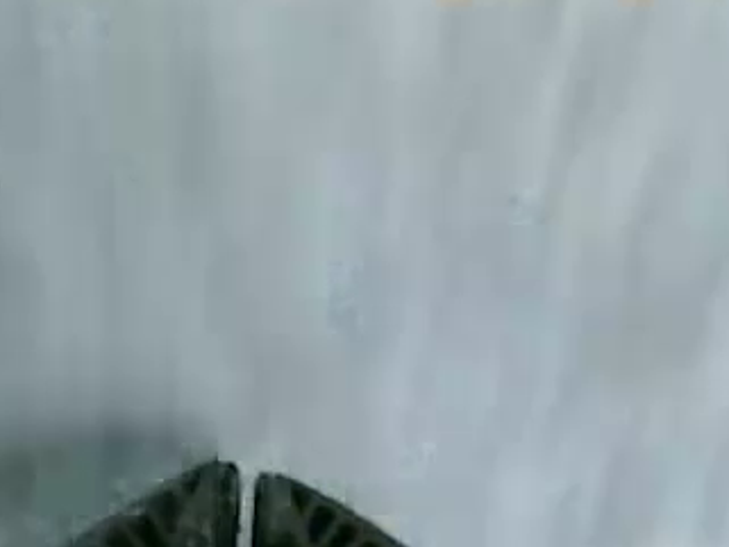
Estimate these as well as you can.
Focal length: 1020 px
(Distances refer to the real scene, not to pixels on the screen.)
- So how far is the point at (702, 30) from the point at (73, 455)?
- Best guess: 11.0 cm.
- So how far is the point at (107, 430) from the point at (339, 191)?
- Best guess: 4.6 cm.
- So how far is the point at (450, 28) from the point at (662, 153)?
- Best guess: 3.6 cm.
- Do you think the point at (73, 455) or the point at (450, 28) is closer to the camera?
- It looks like the point at (73, 455) is nearer.
- From where the camera is, is the point at (107, 430) the more distant one compared to the point at (702, 30)? Answer yes or no.
- No
